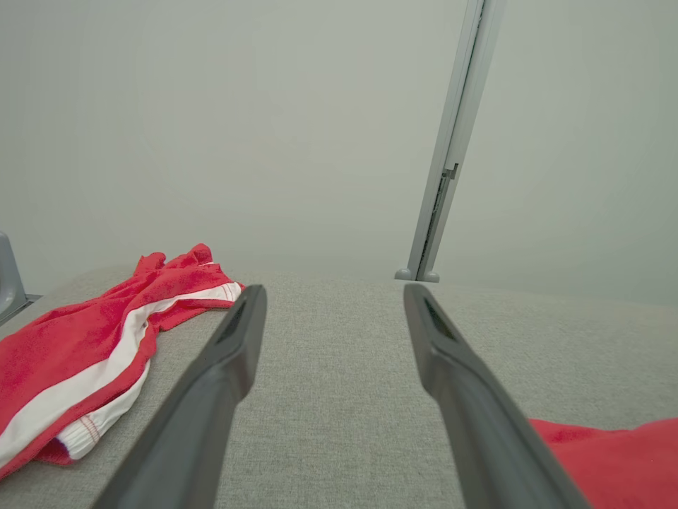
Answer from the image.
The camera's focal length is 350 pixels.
Question: Given pixel x=508, y=326 and pixel x=378, y=89, return the one closer to the camera.
Answer: pixel x=508, y=326

Question: Next: pixel x=159, y=267 or pixel x=10, y=451, which is closer to the camera?
Answer: pixel x=10, y=451

Question: Could you estimate how far pixel x=195, y=319 is from the camera in millimeters? Digits only.
Answer: 350

Question: how far pixel x=508, y=326 from pixel x=159, y=267
Answer in millimeters. Digits only.
Answer: 434

Question: how far away is pixel x=561, y=179 from pixel x=195, y=319
Answer in millimeters. Digits only.
Answer: 816

